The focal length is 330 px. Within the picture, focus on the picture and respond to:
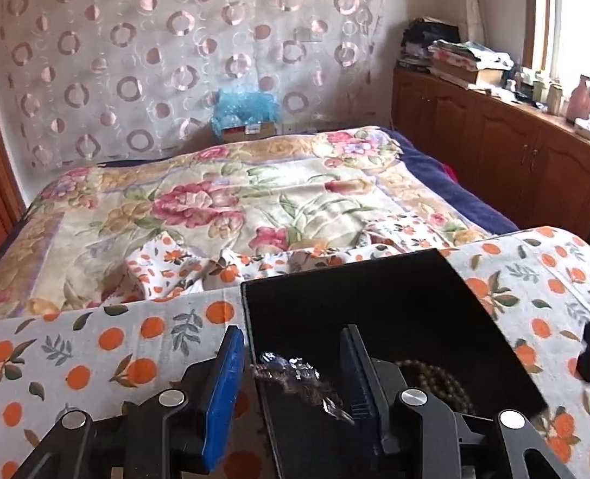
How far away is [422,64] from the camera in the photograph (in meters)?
1.713

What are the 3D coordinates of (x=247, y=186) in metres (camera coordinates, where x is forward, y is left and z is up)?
(1.022, 0.148, 0.165)

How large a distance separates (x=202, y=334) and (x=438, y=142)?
183.8cm

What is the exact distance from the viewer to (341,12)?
1615 mm

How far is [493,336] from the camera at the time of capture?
15.1 cm

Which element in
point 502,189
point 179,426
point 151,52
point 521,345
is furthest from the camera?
point 151,52

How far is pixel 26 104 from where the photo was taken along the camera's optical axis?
4.454 feet

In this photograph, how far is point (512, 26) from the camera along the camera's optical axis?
4.259 feet

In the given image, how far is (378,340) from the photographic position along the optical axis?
20.7 centimetres

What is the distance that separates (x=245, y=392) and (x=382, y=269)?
11.2cm

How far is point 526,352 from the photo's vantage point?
0.195m

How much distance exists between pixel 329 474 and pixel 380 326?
0.332 ft

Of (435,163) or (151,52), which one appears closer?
(435,163)

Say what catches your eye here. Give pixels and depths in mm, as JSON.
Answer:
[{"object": "orange-print cloth", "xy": [103, 360], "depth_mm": 200}, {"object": "hair comb", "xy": [302, 379], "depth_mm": 118}, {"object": "black box", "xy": [380, 310], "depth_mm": 207}, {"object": "bed", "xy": [213, 207], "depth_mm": 922}]

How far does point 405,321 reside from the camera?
0.210 metres

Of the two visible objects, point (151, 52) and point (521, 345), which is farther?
point (151, 52)

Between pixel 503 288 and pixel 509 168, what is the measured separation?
1.329 meters

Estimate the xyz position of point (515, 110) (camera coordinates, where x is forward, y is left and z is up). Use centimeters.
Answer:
(113.4, -95.2, 56.7)
